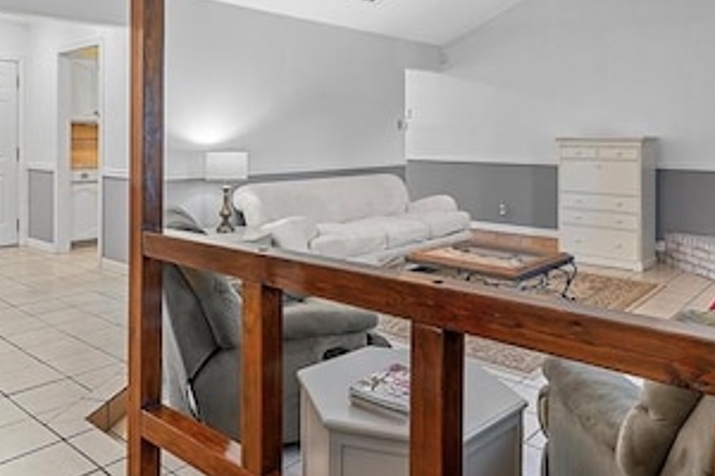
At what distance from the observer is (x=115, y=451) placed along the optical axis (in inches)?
96.1

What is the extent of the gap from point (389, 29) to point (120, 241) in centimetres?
361

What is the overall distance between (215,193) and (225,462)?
3900mm

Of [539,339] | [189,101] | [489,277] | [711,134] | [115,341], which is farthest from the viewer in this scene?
[711,134]

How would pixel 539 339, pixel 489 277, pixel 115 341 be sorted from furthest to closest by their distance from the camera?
pixel 489 277 > pixel 115 341 > pixel 539 339

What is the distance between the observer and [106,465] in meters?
2.34

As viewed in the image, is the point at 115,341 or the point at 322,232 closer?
the point at 115,341

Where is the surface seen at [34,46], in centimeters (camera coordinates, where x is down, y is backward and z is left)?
(-201, -633, 339)

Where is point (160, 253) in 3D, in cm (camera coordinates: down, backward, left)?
(4, -206, 63)

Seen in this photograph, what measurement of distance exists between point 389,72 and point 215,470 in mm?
5929

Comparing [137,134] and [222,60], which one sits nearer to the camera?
[137,134]

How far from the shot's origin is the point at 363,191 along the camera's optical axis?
6.46m

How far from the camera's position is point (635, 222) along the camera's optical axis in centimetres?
639

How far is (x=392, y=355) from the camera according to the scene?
2434 mm

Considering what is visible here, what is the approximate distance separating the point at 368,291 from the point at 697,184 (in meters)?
6.11

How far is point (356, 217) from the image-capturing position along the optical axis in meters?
6.35

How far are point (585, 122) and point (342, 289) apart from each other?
6.39 m

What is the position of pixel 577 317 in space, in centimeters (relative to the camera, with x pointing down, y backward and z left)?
(12, -117, -37)

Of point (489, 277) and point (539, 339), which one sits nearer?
point (539, 339)

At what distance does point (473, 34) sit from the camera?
307 inches

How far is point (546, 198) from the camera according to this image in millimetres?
7610

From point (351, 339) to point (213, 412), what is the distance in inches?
26.4

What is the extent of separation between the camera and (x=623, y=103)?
6940mm
